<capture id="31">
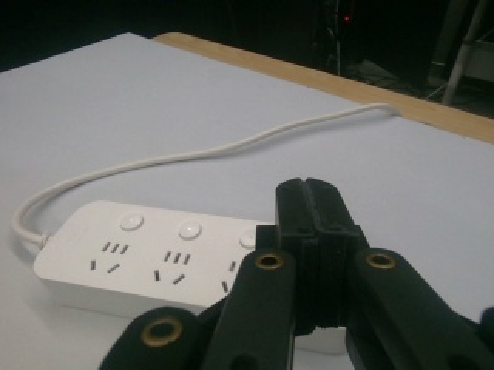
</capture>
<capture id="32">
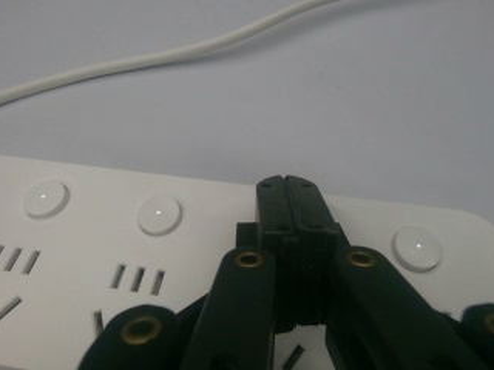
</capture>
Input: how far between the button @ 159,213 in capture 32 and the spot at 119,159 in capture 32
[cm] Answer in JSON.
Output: {"result_cm": 6.9}
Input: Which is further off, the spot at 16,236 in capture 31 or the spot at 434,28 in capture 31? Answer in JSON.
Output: {"result": "spot at 434,28 in capture 31"}
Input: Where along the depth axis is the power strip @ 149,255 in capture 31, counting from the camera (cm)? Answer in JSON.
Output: {"result_cm": 21.8}
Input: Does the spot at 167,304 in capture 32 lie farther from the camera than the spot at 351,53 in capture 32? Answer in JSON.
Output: {"result": false}
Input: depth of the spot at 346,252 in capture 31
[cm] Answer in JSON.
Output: {"result_cm": 7.5}
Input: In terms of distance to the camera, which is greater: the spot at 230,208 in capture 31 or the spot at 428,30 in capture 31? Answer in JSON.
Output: {"result": "spot at 428,30 in capture 31"}
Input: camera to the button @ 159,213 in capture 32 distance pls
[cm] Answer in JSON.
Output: {"result_cm": 11.6}
